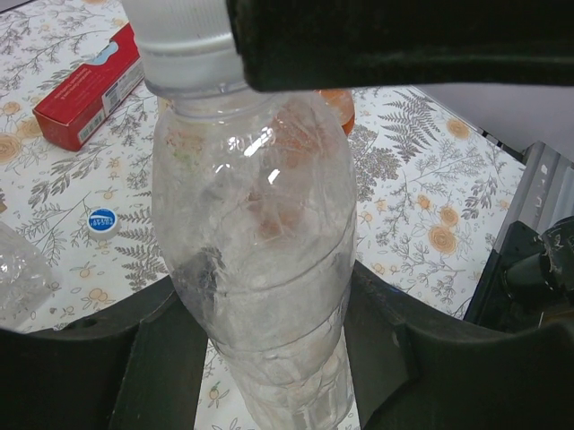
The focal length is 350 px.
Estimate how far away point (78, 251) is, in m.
0.347
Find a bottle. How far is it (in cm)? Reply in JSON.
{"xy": [254, 199], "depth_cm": 7.2}
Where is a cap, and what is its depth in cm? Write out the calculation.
Pixel: (102, 219)
Edge pixels: (102, 208), (104, 239)
Apparent span = √((104 - 102)² + (239 - 208)²) = 31 px
Physical span ≈ 3.1 cm
Distance = focal length × physical span / apparent span = 350 × 3.1 / 31 = 35.0 cm
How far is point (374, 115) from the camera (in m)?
0.533
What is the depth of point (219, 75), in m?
0.063
